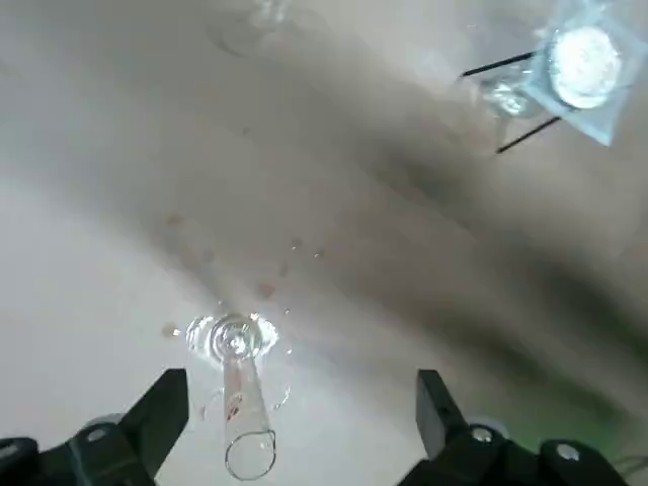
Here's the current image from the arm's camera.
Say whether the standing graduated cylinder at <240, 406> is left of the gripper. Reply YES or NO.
YES

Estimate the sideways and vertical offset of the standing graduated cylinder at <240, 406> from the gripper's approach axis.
left by 5.4 centimeters and down by 7.6 centimeters

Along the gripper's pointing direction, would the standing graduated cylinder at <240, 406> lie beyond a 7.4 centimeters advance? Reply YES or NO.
YES

